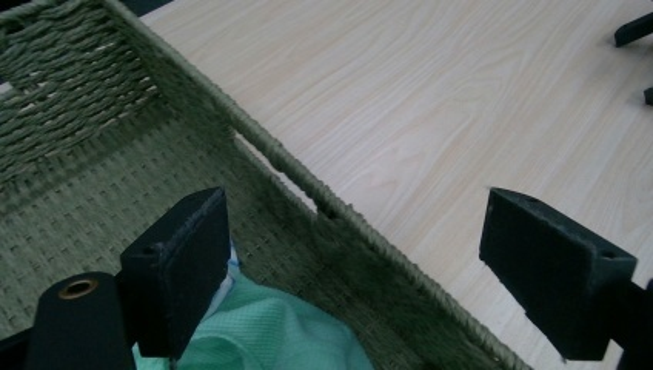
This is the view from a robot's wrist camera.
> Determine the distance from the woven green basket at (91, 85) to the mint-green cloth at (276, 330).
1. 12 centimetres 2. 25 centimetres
2. 25 centimetres
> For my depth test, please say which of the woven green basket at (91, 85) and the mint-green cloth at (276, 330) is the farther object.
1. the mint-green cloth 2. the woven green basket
2. the woven green basket
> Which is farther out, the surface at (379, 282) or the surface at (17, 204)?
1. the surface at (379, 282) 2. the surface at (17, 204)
2. the surface at (17, 204)
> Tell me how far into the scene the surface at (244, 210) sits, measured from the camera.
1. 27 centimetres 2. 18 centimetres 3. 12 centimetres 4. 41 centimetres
1. 27 centimetres
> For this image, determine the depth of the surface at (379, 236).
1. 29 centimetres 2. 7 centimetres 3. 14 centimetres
3. 14 centimetres
